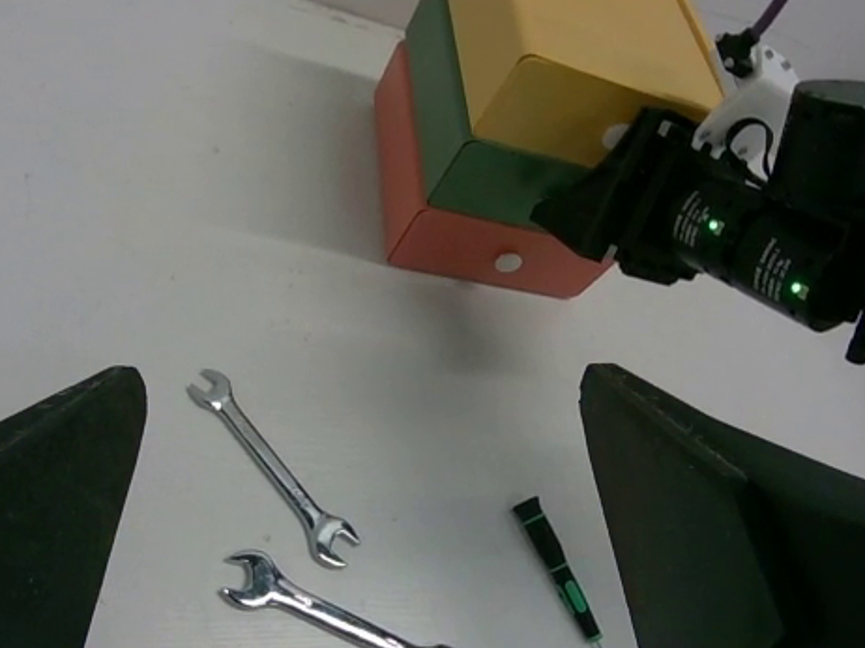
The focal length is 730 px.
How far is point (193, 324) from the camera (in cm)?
48.6
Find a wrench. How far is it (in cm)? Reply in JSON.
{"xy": [322, 527], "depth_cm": 43.9}
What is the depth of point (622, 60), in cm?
46.1
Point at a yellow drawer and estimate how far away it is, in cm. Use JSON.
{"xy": [577, 25], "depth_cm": 46.6}
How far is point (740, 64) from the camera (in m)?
0.406
